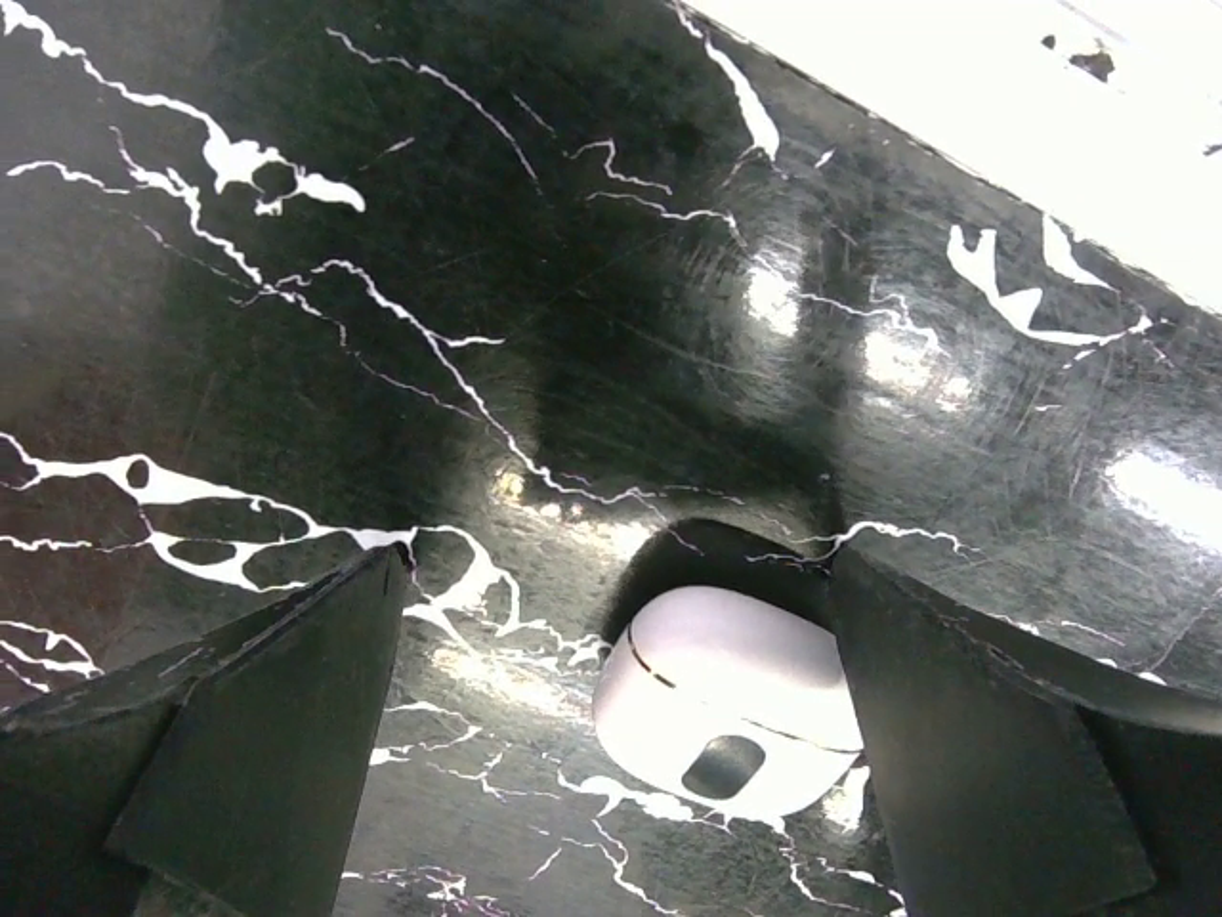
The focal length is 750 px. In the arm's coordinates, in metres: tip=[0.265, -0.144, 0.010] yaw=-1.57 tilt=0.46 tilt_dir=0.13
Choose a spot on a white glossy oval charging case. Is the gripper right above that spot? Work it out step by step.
White glossy oval charging case: at (711, 663)
Going straight down, the gripper lands at: (610, 555)
Offset right in the image ≈ 0.020 m
Offset up in the image ≈ -0.011 m
Image right, in the arm's axes = (cos(yaw), sin(yaw)) = (cos(-1.57), sin(-1.57)) = (0.001, -1.000)
Image up, in the arm's axes = (-sin(yaw), cos(yaw)) = (1.000, 0.001)
Move = offset right × image right + offset up × image up = 0.020 × (0.001, -1.000) + (-0.011) × (1.000, 0.001) = (-0.011, -0.020) m
New position = tip + move = (0.265, -0.144) + (-0.011, -0.020) = (0.254, -0.164) m
Distance to move = √((-0.011)² + (-0.020)²) = 0.023 m
Lined up (within 0.02 m)? 0.023 ≥ 0.02, so no
